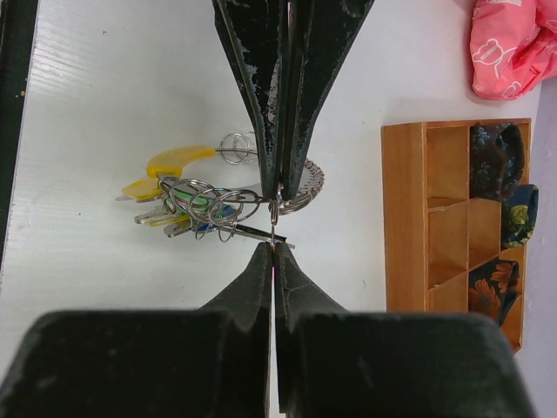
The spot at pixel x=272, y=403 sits 83 mm from the camera.
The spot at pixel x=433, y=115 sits 405 mm from the camera.
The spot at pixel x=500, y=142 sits 384 mm from the camera.
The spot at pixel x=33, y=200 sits 189 mm from the camera.
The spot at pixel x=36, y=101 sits 185 mm from the camera.
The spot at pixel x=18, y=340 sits 191 mm from the camera.
